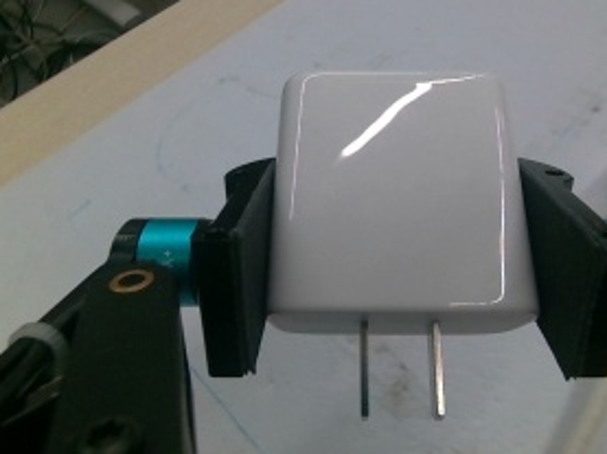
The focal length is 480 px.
The width across the glossy white plastic charger block seen at x=399, y=235 works out to 0.050 m.
The camera sees the glossy white plastic charger block seen at x=399, y=235 at a depth of 0.092 m.
